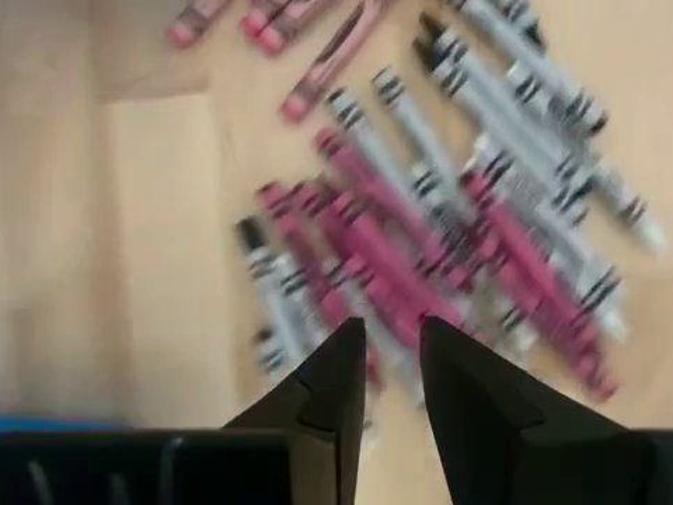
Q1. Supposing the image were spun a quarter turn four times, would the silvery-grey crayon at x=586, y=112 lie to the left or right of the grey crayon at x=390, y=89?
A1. Right

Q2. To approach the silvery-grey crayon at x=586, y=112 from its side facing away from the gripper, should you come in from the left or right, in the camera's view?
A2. Right

